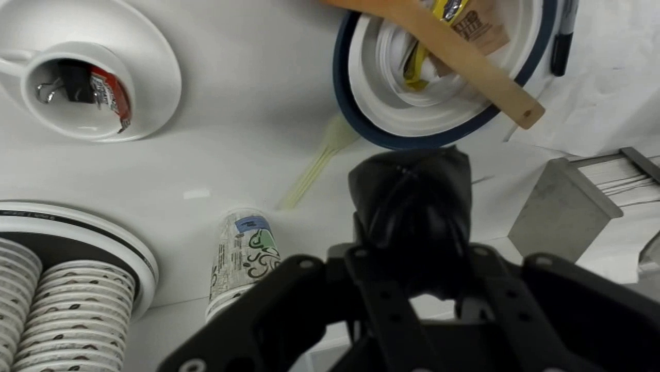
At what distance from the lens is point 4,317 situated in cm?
31.8

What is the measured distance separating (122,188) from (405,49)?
0.292m

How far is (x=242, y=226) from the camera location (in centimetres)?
40.5

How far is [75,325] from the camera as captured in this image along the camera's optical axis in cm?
34.7

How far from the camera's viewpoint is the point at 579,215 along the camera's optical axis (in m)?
0.478

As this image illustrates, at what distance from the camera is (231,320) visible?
95 millimetres

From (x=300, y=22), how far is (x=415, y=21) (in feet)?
0.326

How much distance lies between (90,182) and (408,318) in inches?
14.30

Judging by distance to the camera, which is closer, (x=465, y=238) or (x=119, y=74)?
(x=465, y=238)

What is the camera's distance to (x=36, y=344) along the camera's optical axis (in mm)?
330

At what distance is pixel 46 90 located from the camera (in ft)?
0.801

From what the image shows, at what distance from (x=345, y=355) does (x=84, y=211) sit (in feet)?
1.249

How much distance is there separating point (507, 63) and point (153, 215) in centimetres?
37.1

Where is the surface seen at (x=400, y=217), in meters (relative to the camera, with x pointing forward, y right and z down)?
(0.133, 0.024, 0.011)

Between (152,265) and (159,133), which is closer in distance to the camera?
(159,133)

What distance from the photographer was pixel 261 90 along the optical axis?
33.4cm

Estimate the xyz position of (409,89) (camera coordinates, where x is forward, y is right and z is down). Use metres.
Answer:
(0.315, 0.064, -0.082)

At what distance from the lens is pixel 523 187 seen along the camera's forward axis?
0.533 metres

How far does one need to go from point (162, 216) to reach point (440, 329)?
1.233 ft

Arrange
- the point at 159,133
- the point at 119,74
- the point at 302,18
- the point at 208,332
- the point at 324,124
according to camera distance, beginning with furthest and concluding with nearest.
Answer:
the point at 324,124, the point at 159,133, the point at 302,18, the point at 119,74, the point at 208,332

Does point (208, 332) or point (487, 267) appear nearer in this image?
point (208, 332)

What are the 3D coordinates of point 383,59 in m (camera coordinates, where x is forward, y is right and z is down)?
(0.299, 0.041, -0.102)

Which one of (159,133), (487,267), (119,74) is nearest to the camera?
(487,267)
